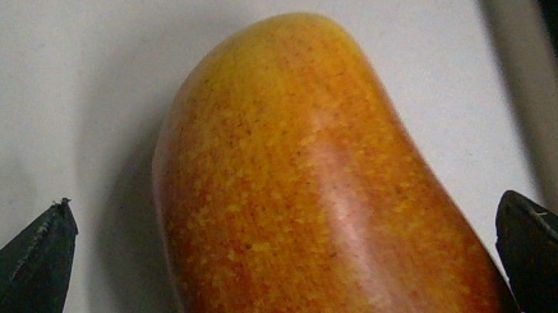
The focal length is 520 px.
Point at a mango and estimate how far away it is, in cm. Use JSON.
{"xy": [327, 226], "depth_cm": 7.9}
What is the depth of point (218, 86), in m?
0.09
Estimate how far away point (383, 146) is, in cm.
8.8
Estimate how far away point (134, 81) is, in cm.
13.7
